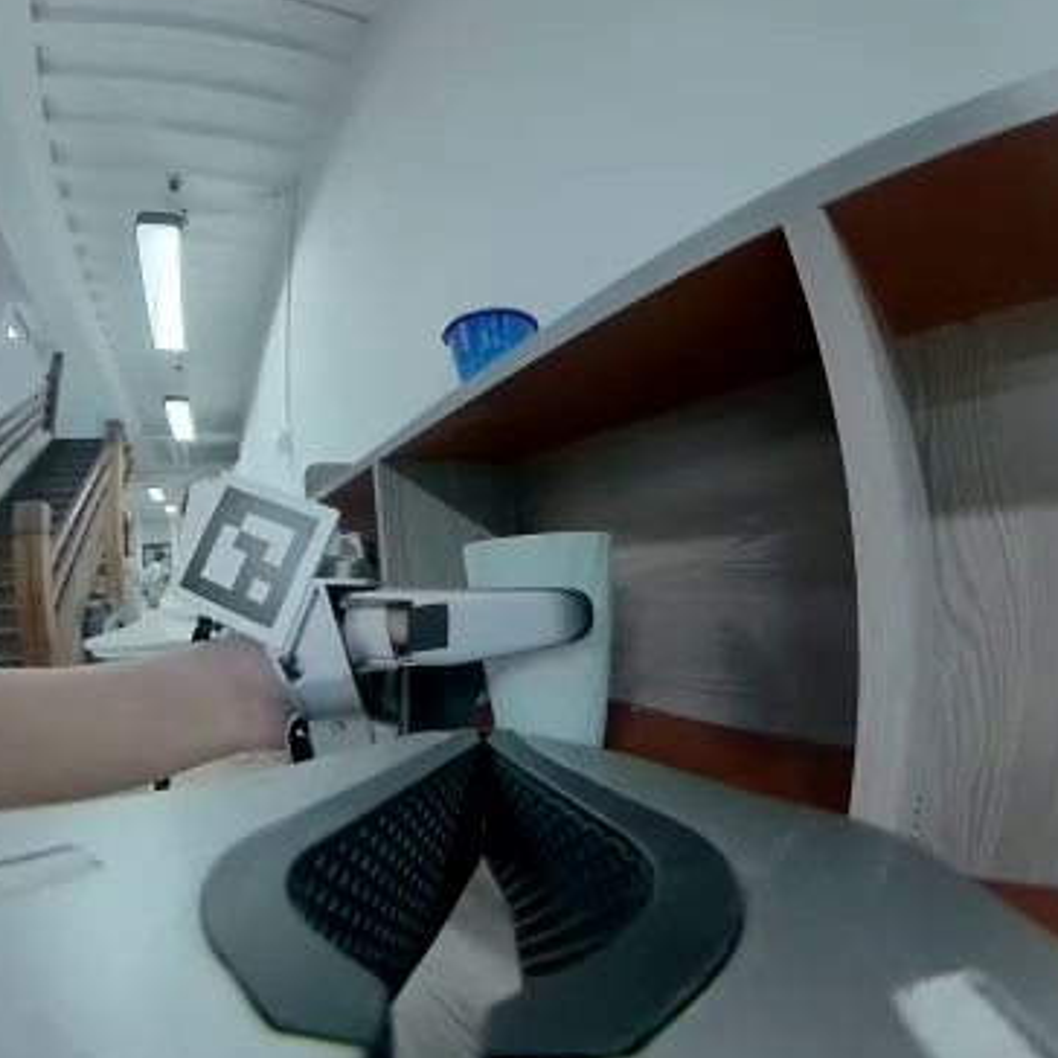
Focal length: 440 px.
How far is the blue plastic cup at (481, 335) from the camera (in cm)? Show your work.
Real span: about 5.7 cm
Edge pixels: (451, 356), (519, 311)
Apparent span = sqrt((519 - 451)^2 + (356 - 311)^2) = 82 px
Depth = focal length * real span / apparent span = 440 * 5.7 / 82 = 30.6 cm
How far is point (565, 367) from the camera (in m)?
0.20
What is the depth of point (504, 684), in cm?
21.5
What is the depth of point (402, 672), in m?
0.22
